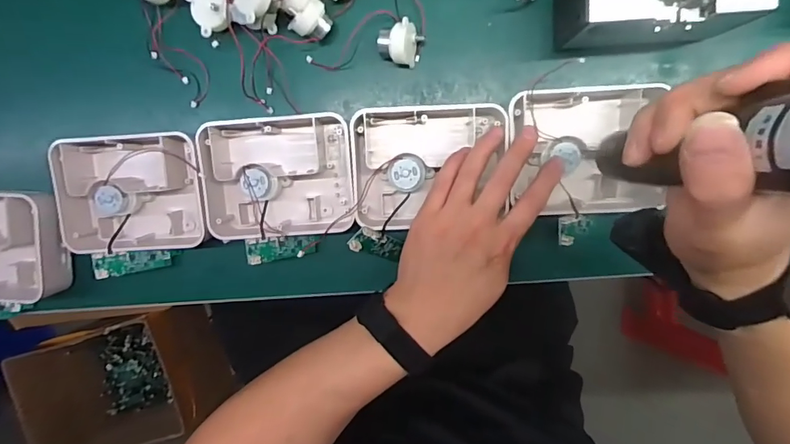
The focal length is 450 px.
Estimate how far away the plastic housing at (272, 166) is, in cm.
39.2
